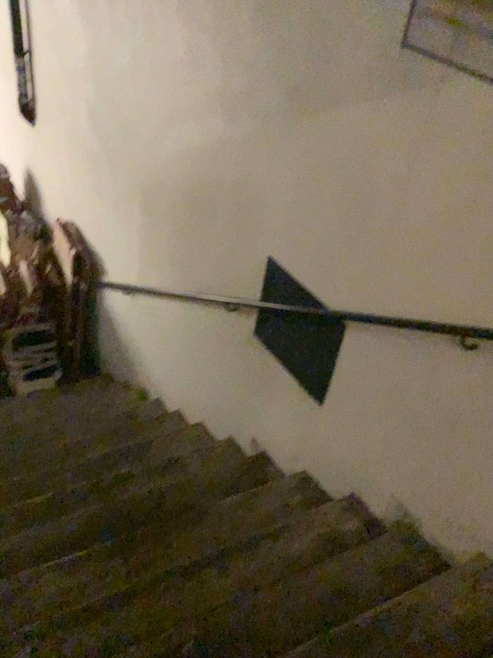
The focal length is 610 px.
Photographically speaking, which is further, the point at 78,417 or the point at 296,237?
the point at 78,417

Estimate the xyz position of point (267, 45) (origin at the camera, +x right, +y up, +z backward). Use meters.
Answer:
(0.09, 1.16, -2.52)

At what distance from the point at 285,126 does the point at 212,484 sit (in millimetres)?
1685

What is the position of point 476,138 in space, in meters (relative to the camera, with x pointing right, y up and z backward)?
(0.67, 0.56, -1.79)

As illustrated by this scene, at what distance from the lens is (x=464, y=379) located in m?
2.05

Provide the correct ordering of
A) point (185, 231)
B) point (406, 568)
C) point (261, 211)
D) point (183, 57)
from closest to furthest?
point (406, 568) < point (261, 211) < point (183, 57) < point (185, 231)

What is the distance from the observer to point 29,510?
9.64 ft

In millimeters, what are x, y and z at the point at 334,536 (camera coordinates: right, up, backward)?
(341, -806, -2380)

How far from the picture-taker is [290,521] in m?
2.55

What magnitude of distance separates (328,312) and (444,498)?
0.87m

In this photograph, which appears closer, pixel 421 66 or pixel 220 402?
pixel 421 66

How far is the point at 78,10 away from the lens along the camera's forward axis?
4.30 meters

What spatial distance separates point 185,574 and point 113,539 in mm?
439

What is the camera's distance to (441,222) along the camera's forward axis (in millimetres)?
1973

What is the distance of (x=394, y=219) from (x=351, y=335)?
56cm

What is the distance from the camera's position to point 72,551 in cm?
250

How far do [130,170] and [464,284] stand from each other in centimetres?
275

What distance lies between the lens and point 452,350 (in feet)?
6.79

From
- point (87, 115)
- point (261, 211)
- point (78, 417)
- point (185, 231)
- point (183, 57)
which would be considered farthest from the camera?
point (87, 115)

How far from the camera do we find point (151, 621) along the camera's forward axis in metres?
2.03

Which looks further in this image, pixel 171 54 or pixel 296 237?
pixel 171 54

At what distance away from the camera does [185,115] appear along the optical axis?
3.28 metres

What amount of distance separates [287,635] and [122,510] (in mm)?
1095
